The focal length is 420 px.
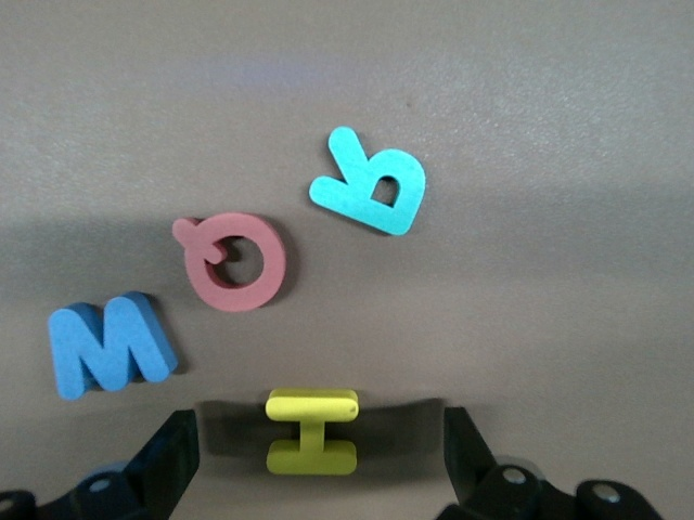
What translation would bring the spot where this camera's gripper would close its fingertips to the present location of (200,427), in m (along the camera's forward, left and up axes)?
(-0.012, 0.043, -0.001)

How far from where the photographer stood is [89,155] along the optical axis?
137 millimetres

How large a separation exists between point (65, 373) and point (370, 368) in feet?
0.34

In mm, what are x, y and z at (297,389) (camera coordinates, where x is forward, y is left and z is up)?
(149, 18, -45)

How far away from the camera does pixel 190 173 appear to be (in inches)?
5.44

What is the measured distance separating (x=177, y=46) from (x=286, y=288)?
86 mm

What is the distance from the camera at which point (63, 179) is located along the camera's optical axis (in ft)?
0.45

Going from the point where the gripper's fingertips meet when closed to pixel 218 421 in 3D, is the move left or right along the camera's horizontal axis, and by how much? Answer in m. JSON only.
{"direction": "left", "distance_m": 0.037}

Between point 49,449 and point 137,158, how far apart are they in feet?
0.37

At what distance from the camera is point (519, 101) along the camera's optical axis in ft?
0.45

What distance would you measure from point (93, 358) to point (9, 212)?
0.06 m

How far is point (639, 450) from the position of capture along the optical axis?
0.15 metres

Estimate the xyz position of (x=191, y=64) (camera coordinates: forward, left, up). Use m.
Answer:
(0.133, 0.051, 0.063)

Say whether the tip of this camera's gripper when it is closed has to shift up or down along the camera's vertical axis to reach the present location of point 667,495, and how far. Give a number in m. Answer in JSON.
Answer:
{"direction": "down", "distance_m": 0.028}

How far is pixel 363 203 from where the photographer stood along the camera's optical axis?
0.437 ft

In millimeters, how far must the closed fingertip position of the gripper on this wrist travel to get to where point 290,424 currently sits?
16

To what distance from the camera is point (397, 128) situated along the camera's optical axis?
13.7 centimetres

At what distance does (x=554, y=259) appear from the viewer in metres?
0.14

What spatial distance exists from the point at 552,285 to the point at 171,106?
14.1 centimetres

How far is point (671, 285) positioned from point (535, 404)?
63 mm

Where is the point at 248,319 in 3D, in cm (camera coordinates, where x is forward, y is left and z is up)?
(14.6, 3.5, -2.0)

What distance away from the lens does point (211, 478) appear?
0.15 meters
